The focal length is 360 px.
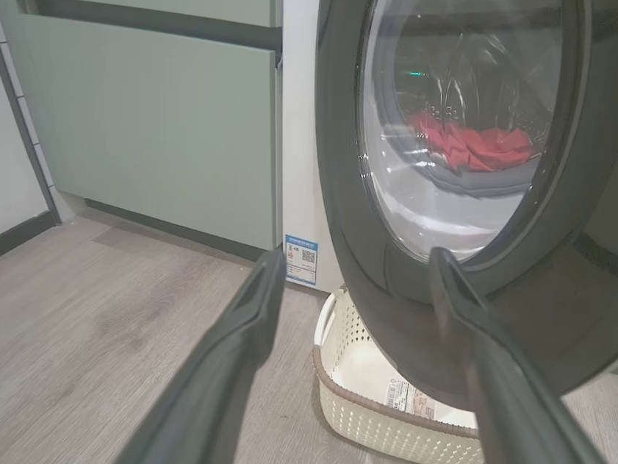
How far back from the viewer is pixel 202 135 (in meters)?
0.711

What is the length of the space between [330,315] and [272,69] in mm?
396

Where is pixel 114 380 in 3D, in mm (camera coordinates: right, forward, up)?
(-327, 657, -252)

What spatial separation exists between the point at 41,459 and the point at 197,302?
34.8cm

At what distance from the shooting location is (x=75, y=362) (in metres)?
0.686

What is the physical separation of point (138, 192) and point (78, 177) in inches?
6.90

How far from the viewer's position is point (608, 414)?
0.566m

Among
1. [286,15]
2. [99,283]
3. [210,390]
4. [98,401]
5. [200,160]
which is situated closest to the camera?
[210,390]

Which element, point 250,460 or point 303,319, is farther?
point 303,319

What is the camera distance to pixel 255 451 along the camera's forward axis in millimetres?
548

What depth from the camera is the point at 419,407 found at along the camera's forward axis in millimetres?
587

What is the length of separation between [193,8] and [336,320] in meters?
0.539

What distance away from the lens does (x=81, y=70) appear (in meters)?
0.751

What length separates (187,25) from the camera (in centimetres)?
61.3

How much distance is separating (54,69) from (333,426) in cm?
84.5

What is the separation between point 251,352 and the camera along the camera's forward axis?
0.273ft

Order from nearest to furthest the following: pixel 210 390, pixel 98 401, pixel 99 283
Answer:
pixel 210 390 < pixel 98 401 < pixel 99 283

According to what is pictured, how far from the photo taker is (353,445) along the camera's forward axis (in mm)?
546

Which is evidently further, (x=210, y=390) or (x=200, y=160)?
(x=200, y=160)

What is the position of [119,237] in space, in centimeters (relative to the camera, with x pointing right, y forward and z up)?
(-47.9, 100.6, -1.5)

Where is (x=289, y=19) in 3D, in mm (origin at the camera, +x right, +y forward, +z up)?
(-26, 521, 299)

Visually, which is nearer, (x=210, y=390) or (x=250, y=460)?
(x=210, y=390)

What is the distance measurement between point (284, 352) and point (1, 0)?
2.765 ft
